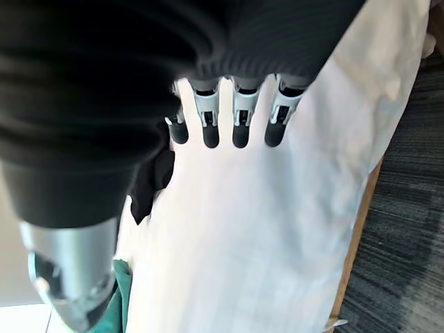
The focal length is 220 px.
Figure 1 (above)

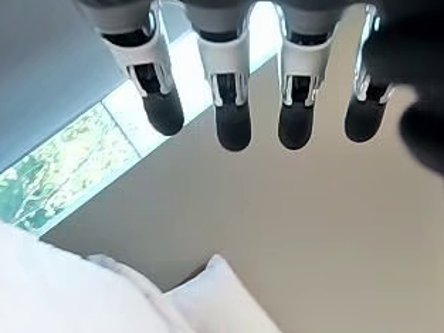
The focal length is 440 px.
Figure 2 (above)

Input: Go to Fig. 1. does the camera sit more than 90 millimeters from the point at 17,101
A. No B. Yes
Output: A
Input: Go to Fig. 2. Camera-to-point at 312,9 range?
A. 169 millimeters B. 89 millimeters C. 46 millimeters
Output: B
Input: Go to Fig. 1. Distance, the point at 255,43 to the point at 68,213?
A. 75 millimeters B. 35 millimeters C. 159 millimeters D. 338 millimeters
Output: A
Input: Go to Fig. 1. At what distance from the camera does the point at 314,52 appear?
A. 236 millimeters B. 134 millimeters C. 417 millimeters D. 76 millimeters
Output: D
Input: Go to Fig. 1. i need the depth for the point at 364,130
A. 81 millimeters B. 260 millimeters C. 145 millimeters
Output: B
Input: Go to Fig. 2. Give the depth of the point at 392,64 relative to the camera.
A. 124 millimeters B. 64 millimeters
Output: B
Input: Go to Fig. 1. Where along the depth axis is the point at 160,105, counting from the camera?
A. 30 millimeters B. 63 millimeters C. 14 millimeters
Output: B
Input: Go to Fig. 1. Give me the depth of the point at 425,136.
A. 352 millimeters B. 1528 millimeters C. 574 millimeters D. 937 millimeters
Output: C
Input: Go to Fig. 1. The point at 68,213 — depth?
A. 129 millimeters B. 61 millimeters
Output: B
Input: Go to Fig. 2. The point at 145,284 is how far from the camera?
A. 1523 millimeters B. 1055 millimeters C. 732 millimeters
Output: B
